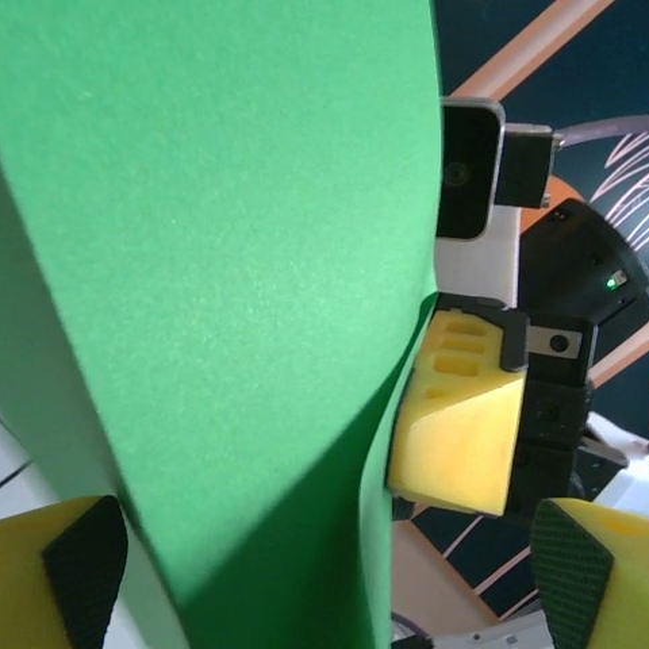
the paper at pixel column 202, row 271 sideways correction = 0.017 m to the left
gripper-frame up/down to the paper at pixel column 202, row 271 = 0.047 m up
